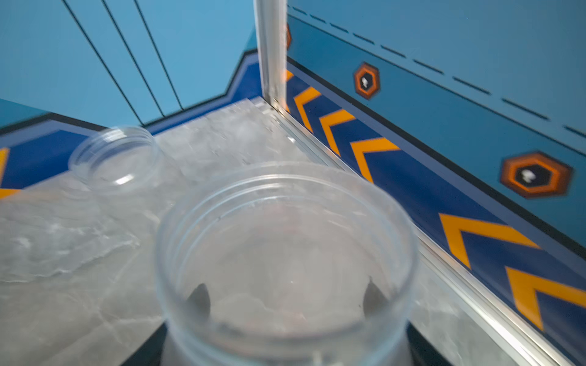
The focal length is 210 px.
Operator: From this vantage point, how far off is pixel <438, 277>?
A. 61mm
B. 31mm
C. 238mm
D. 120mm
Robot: C
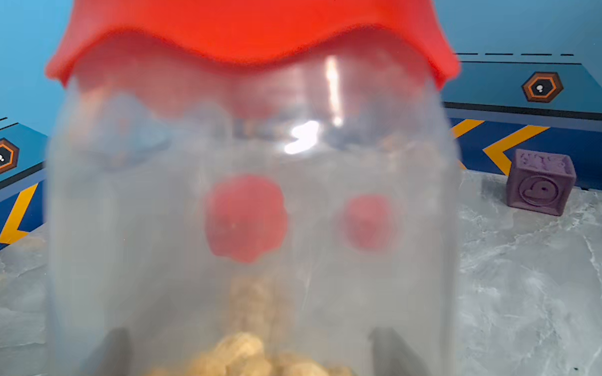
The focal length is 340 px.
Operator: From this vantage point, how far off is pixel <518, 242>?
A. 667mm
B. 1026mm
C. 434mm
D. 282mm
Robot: C
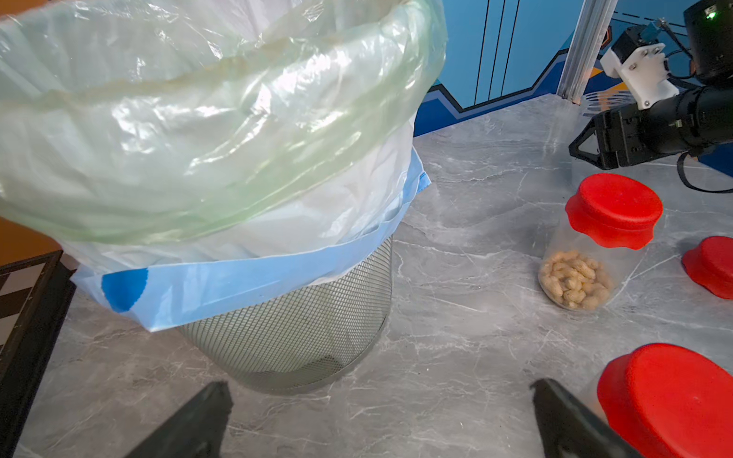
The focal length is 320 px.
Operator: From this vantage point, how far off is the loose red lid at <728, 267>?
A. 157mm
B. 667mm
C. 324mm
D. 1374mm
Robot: C
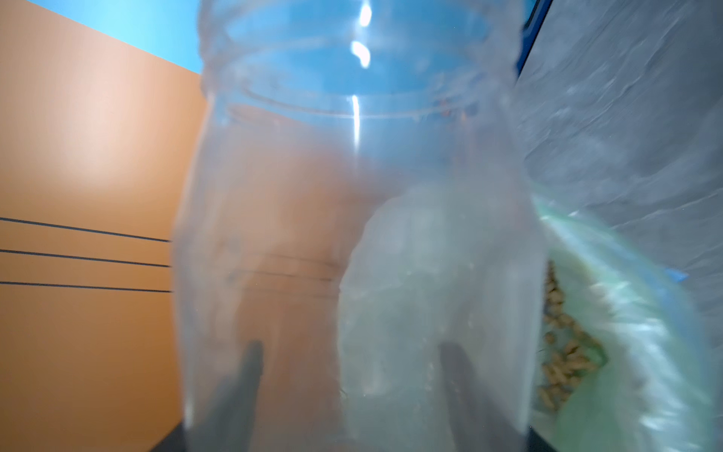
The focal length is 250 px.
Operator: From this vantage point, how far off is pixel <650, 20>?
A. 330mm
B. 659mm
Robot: A
